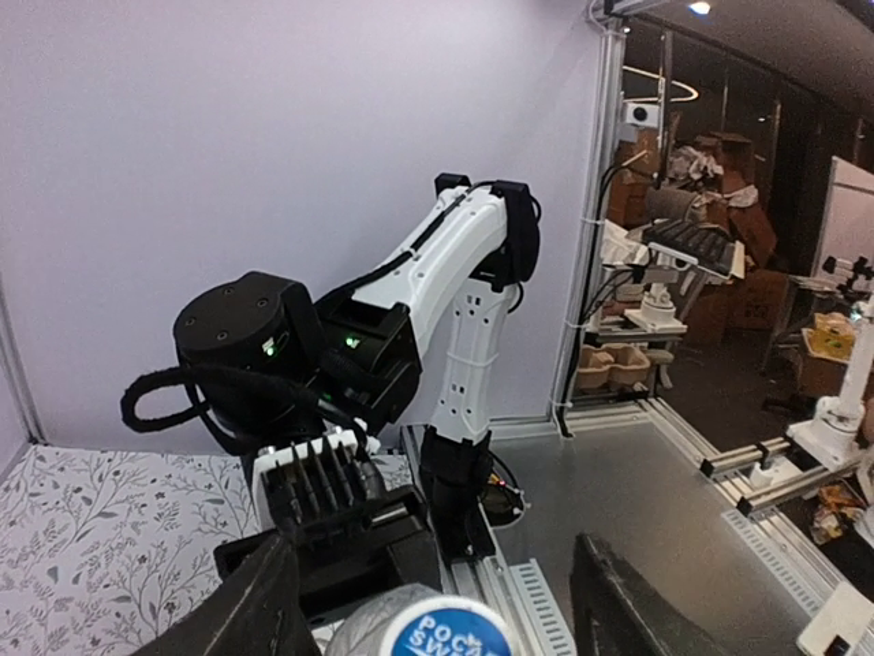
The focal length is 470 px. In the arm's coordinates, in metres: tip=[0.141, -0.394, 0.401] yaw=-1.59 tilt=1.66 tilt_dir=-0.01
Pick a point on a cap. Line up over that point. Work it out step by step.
Cap: at (444, 630)
Spot straight below the gripper: below the picture
Error right in the picture ≈ 0.002 m
Error up in the picture ≈ -0.018 m (measured in the arm's xy plane; from this camera angle, the point appears above the landing spot)
Picture right, in the arm's axes = (cos(yaw), sin(yaw)) = (cos(-1.59), sin(-1.59)) = (-0.019, -1.000)
Picture up, in the arm's axes = (-sin(yaw), cos(yaw)) = (1.000, -0.019)
Move = error right × picture right + error up × picture up = 0.002 × (-0.019, -1.000) + (-0.018) × (1.000, -0.019) = (-0.018, -0.002) m
Target = tip + move = (0.141, -0.394) + (-0.018, -0.002) = (0.123, -0.396) m
Length of the move = √((-0.018)² + (-0.002)²) = 0.018 m
Lined up before moving (within 0.02 m)? 0.018 < 0.02, so yes
